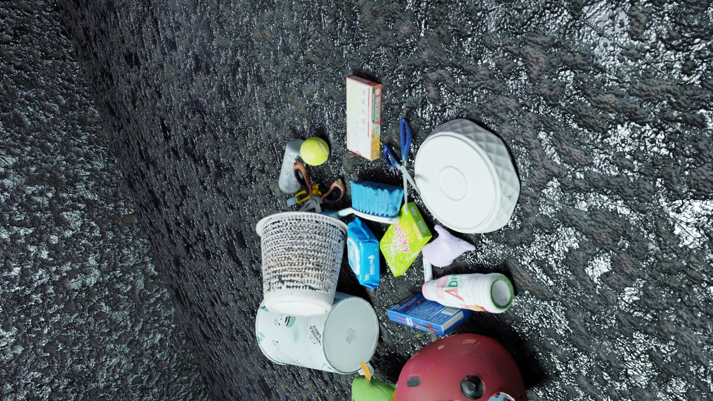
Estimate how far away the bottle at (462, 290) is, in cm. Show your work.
Opposite edges: (422, 293), (514, 293)
Actual size across the line of sight ≈ 17.1 cm
Size in pixels = 514 - 422 = 92 px
Focal length ≈ 510 px
Depth = focal length * actual size / size in pixels = 510 * 17.1 / 92 = 94.8 cm
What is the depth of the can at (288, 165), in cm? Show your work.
Opposite edges: (292, 139), (288, 194)
Actual size across the line of sight ≈ 13.7 cm
Size in pixels = sqrt((292 - 288)^2 + (194 - 139)^2) = 55 px
Depth = focal length * actual size / size in pixels = 510 * 13.7 / 55 = 127.0 cm
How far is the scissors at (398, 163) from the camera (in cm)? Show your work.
Opposite edges: (406, 119), (416, 191)
Actual size across the line of sight ≈ 13.5 cm
Size in pixels = sqrt((416 - 406)^2 + (191 - 119)^2) = 73 px
Depth = focal length * actual size / size in pixels = 510 * 13.5 / 73 = 94.3 cm
